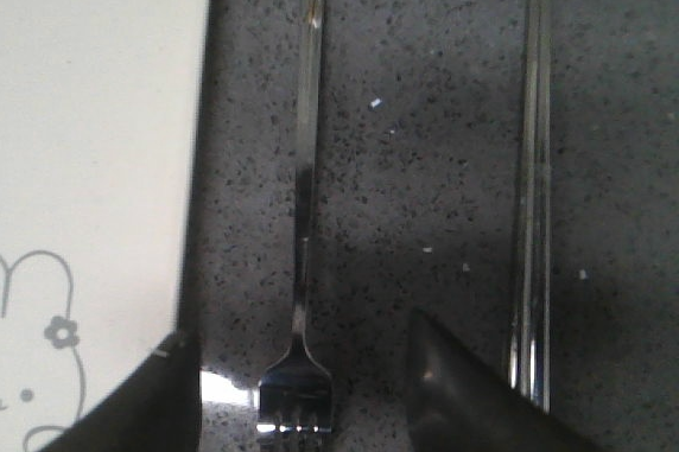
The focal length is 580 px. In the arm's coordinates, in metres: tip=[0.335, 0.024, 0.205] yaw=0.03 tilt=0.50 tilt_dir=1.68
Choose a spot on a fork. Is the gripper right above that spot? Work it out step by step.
Fork: at (294, 415)
Where the gripper would land: (319, 339)
Gap right in the image ≈ -0.009 m
Gap up in the image ≈ -0.024 m
Image right, in the arm's axes = (cos(yaw), sin(yaw)) = (cos(0.03), sin(0.03)) = (1.000, 0.030)
Image up, in the arm's axes = (-sin(yaw), cos(yaw)) = (-0.030, 1.000)
Move = gap right · image right + gap up · image up = -0.009 · (1.000, 0.030) + (-0.024) · (-0.030, 1.000) = (-0.008, -0.024) m
Target = tip + move = (0.335, 0.024) + (-0.008, -0.024) = (0.327, 0.000) m
Distance to move = √((-0.008)² + (-0.024)²) = 0.025 m
Lined up (within 0.02 m)? 0.025 ≥ 0.02, so no
